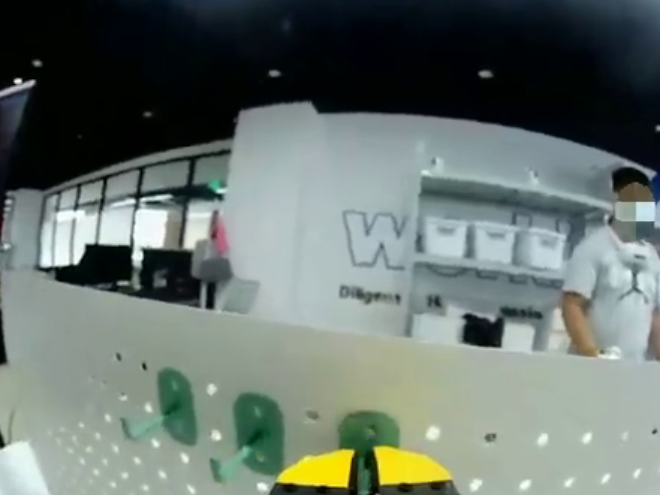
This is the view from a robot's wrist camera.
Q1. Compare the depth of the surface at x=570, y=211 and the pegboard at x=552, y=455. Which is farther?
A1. The surface at x=570, y=211

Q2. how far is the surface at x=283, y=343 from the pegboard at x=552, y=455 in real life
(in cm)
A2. ~13.3 centimeters

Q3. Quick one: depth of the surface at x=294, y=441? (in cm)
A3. ~12.3 centimeters

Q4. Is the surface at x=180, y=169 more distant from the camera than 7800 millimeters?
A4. No

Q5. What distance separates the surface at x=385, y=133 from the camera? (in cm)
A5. ~272.7 centimeters

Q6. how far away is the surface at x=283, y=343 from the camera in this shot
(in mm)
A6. ~126 millimeters

